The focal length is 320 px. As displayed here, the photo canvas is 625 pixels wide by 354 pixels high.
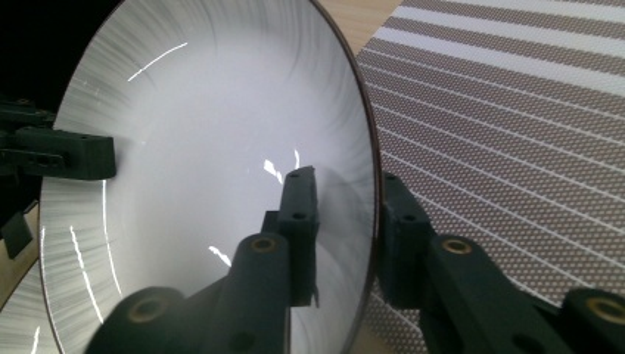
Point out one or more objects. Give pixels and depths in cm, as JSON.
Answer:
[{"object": "plate", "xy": [207, 170], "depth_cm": 15.2}, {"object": "mat", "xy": [515, 126], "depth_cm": 15.6}]

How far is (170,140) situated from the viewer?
0.163m

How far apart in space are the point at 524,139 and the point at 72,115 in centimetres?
22.9

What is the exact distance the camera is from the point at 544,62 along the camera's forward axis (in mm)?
167

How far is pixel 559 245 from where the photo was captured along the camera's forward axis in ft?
0.414

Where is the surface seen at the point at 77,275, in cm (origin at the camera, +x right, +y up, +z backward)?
(-12.0, -5.0, -16.2)

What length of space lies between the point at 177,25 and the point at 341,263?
0.421ft

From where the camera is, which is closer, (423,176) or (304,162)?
(304,162)

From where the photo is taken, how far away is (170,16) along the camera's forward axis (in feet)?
0.482

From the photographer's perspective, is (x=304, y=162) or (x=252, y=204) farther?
(x=252, y=204)

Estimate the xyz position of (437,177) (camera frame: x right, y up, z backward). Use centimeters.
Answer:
(6.2, 0.0, -15.8)

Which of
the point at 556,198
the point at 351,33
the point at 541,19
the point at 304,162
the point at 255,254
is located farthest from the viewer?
the point at 351,33

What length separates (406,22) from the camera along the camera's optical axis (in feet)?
0.721

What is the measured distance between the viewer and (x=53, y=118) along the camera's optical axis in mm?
181

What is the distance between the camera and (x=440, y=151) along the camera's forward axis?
164 mm

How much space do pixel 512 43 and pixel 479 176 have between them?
0.088m

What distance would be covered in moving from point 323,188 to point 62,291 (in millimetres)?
148

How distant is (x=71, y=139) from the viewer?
150 millimetres
